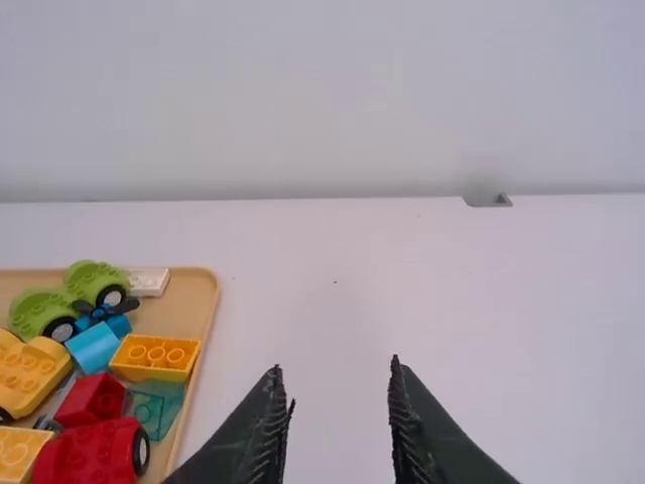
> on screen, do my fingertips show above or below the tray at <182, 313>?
In the camera image, the fingertips are below the tray at <182, 313>.
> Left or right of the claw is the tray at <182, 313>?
Should be left.
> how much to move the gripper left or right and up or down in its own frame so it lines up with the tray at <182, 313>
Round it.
You'd move 6 inches left and 6 inches down.
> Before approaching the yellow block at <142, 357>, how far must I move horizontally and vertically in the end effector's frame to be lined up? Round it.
Go 6 inches left and 6 inches down.
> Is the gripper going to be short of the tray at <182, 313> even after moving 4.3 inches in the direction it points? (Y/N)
Y
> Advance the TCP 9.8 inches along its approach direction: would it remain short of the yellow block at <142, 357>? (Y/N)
N
